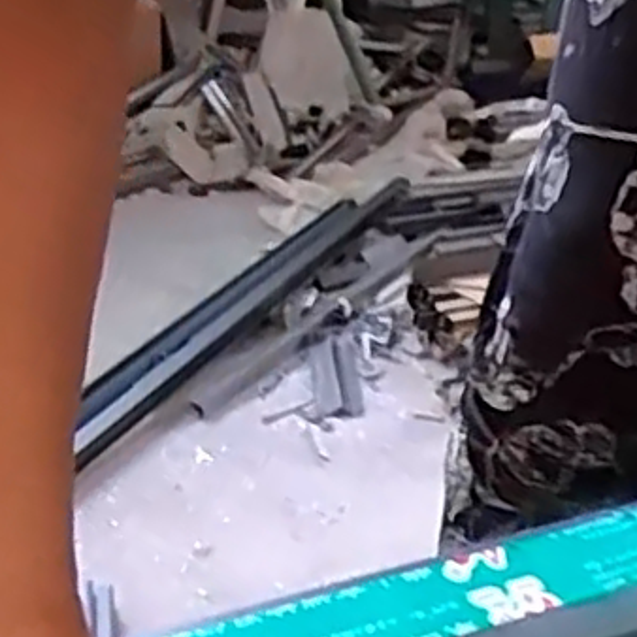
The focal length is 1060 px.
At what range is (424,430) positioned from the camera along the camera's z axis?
4.244ft

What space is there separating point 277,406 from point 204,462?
5.85 inches

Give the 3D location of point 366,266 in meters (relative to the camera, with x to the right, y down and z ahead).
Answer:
(0.069, -0.078, 1.650)

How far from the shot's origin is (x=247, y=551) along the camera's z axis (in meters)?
1.09

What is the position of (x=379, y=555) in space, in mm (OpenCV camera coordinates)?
(62, 248, 1126)

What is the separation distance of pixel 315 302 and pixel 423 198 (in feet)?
1.23

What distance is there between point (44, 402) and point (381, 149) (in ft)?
5.82

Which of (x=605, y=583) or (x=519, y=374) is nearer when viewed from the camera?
(x=605, y=583)

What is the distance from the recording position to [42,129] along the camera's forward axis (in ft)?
1.09

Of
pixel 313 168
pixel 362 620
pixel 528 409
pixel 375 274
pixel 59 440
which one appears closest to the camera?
pixel 59 440

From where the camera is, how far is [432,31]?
2710mm

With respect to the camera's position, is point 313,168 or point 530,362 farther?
point 313,168

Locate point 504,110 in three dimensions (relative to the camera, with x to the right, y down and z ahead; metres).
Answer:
(0.330, -0.380, 2.041)

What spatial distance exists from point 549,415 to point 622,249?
0.11 m

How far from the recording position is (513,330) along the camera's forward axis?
22.38 inches

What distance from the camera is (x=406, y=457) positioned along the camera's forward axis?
124.7 centimetres

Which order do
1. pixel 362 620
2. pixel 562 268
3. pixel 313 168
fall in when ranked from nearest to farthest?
1. pixel 362 620
2. pixel 562 268
3. pixel 313 168

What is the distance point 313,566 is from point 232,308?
510 mm

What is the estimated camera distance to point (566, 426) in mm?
579

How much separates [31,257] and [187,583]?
0.75 metres

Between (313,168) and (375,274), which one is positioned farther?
(313,168)

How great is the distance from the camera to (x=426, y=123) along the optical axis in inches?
82.63

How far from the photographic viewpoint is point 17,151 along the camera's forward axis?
331 millimetres
